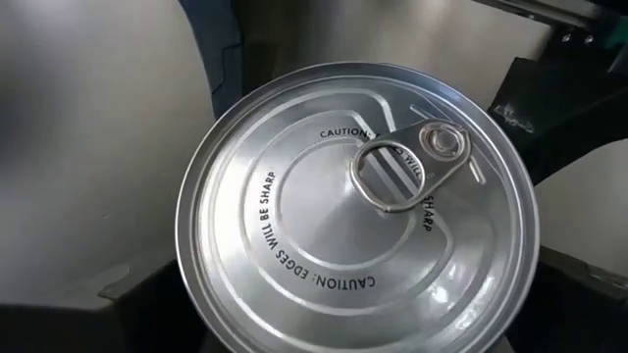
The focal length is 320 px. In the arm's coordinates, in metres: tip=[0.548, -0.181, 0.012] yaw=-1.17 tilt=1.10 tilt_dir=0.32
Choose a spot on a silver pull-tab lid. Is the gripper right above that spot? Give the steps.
Silver pull-tab lid: at (435, 141)
Going straight down, the gripper lands at: (346, 235)
Offset right in the picture ~ 0.015 m
Offset up in the picture ~ 0.003 m
Picture right, in the arm's axes = (cos(yaw), sin(yaw)) = (cos(-1.17), sin(-1.17)) = (0.390, -0.921)
Picture up, in the arm's axes = (-sin(yaw), cos(yaw)) = (0.921, 0.390)
Move = offset right * picture right + offset up * picture up = 0.015 * (0.390, -0.921) + 0.003 * (0.921, 0.390) = (0.009, -0.013) m
New position = tip + move = (0.548, -0.181) + (0.009, -0.013) = (0.557, -0.194) m
Length of the move = sqrt(0.009**2 + (-0.013)**2) = 0.016 m
Lined up (within 0.02 m)? 0.016 < 0.02, so yes
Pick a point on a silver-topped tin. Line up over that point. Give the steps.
Silver-topped tin: at (321, 274)
Going straight down, the gripper lands at: (346, 235)
Offset right in the picture ~ -0.012 m
Offset up in the picture ~ -0.025 m
Picture right, in the arm's axes = (cos(yaw), sin(yaw)) = (cos(-1.17), sin(-1.17)) = (0.390, -0.921)
Picture up, in the arm's axes = (-sin(yaw), cos(yaw)) = (0.921, 0.390)
Move = offset right * picture right + offset up * picture up = -0.012 * (0.390, -0.921) + (-0.025) * (0.921, 0.390) = (-0.028, 0.001) m
New position = tip + move = (0.548, -0.181) + (-0.028, 0.001) = (0.520, -0.180) m
Length of the move = sqrt((-0.028)**2 + 0.001**2) = 0.028 m
Lined up before moving (within 0.02 m)? 0.028 >= 0.02, so no
